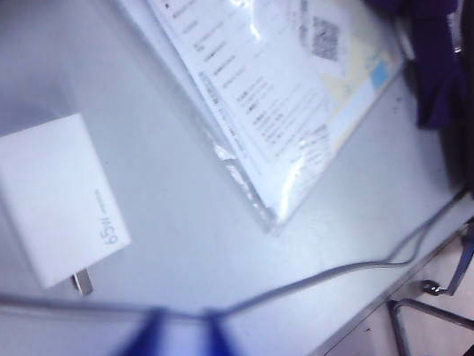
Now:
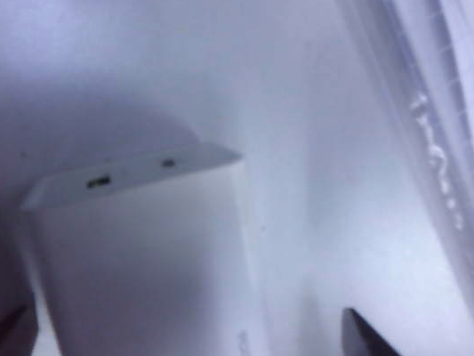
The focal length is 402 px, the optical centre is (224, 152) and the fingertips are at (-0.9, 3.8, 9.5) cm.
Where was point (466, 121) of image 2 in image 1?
[199, 92]
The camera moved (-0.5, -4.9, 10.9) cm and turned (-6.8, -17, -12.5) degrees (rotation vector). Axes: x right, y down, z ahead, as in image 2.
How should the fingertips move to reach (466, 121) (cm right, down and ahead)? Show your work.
Match in image 1: (199, 92)
Lens distortion: small
Without the rotation = (199, 92) rotated by (6.8, 17, 12.5) degrees = (340, 49)
Disparity in x = 340 − 466 = -126 px
Pixels from centre = 340 − 224 = 116 px
Depth = (focal length × move right − pixels from centre × move ahead) ÷ disparity = (402 × (-0.5) − 116 × 10.9) ÷ (-126) = (-201 − 1264.4) ÷ (-126) = -1465.4 ÷ (-126) = 11.6 cm
Right of the camera = (x − centre x) × depth ÷ focal length = (466 − 224) × 11.6 ÷ 402 = 7.0 cm
Down from the camera = (y − centre y) × depth ÷ focal length = (121 − 152) × 11.6 ÷ 402 = -0.9 cm
From the fingertips = (right, down, depth) − fingertips = (7.0, -0.9, 11.6) − (-0.9, 3.8, 9.5) = (7.9, -4.7, 2.1) cm
Between the fingers? no
